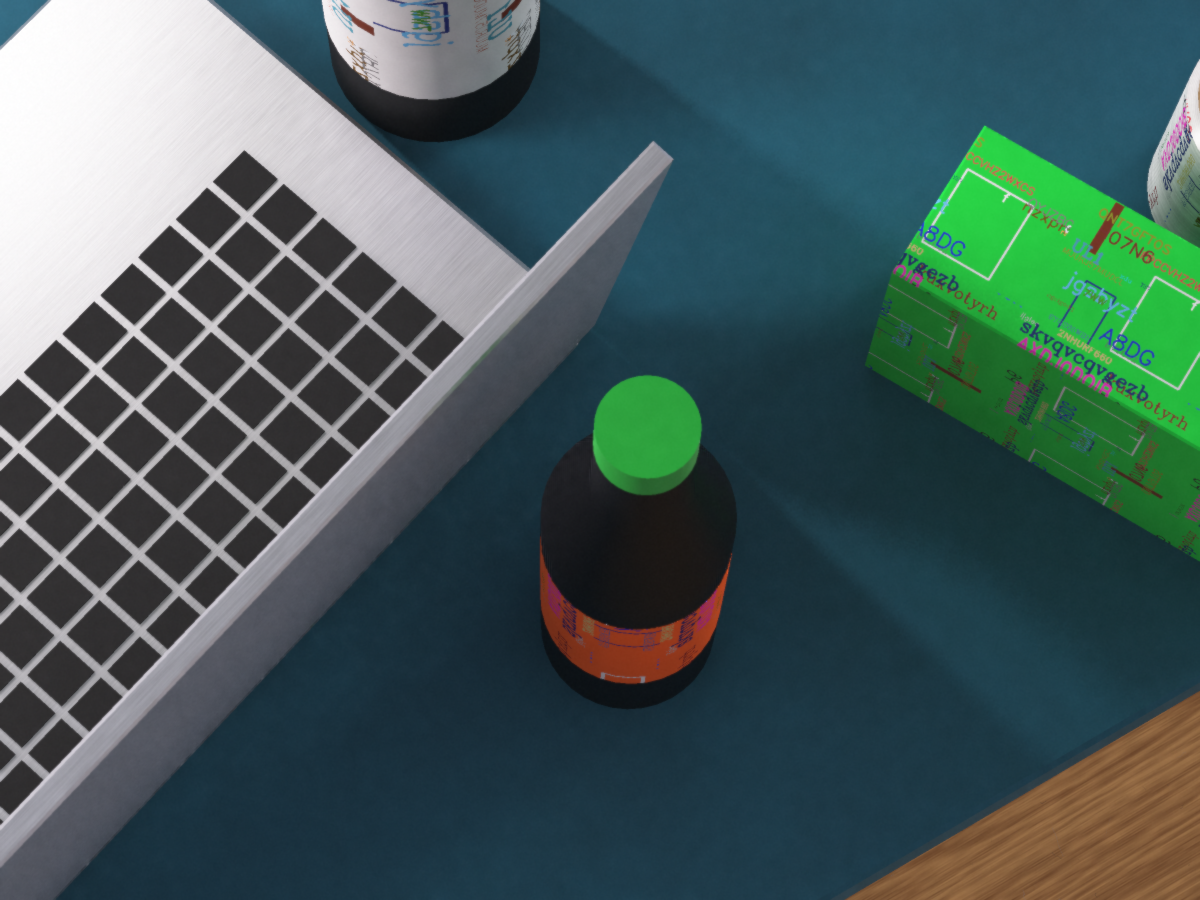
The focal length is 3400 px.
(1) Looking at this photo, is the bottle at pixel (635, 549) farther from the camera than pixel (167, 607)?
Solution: No.
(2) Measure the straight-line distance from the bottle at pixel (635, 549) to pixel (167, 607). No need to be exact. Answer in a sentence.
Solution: It comes to 22 centimetres.
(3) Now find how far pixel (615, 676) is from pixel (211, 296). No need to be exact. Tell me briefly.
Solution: Around 20 centimetres, point to point.
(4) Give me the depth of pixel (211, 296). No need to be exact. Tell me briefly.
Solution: 119 centimetres or so.
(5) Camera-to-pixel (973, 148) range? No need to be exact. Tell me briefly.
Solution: Estimated at 111 centimetres.
